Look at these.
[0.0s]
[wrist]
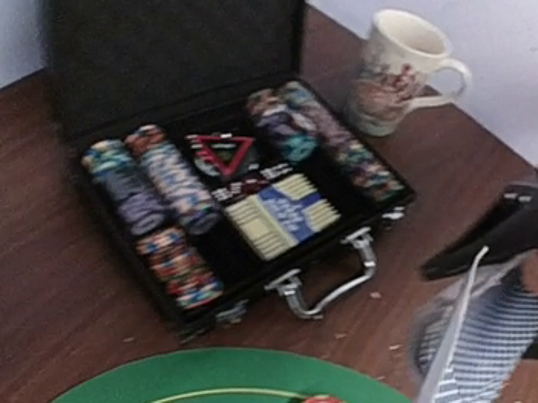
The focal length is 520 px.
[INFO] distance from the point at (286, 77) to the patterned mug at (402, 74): 13.7 cm
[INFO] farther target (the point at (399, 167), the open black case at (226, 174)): the point at (399, 167)
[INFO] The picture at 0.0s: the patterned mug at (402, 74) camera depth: 54.7 cm
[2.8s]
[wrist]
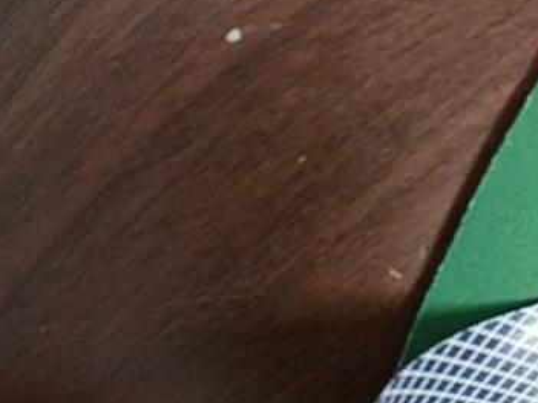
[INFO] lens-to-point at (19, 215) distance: 10.5 cm
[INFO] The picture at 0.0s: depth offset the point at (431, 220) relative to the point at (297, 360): 15.3 cm
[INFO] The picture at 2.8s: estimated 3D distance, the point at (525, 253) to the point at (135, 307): 8.0 cm
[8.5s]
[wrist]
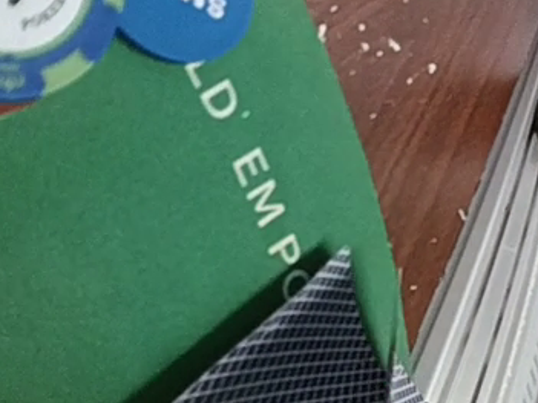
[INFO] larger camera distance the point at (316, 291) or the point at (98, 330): the point at (316, 291)
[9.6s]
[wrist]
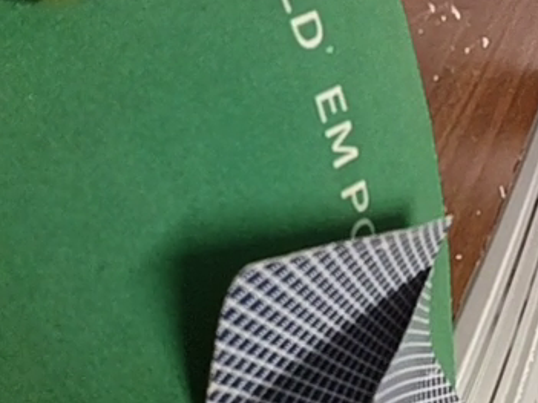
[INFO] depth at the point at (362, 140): 12.8 cm
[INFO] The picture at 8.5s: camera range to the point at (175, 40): 11.1 cm
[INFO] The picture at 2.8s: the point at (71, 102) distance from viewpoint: 10.1 cm
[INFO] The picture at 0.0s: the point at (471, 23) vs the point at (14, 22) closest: the point at (14, 22)
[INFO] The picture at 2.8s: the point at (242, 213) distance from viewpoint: 10.0 cm
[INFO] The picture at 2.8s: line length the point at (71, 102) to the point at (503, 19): 8.8 cm
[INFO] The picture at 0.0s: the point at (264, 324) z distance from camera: 43.0 cm
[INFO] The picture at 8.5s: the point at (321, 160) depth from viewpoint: 14.9 cm
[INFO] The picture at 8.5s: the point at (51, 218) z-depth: 9.0 cm
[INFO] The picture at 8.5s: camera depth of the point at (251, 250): 12.6 cm
